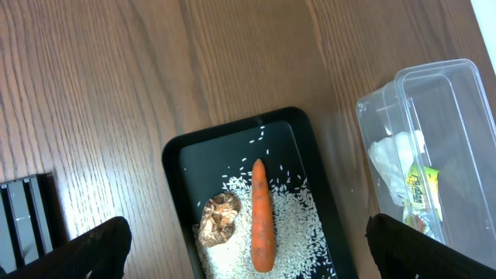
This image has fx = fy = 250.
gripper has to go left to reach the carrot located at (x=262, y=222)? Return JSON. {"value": false}
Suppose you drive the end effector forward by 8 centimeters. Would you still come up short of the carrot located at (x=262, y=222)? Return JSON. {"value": true}
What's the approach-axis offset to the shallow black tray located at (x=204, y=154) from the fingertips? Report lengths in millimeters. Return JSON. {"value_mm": 212}
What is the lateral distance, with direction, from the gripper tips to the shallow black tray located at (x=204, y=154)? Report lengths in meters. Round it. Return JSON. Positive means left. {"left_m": 0.06}
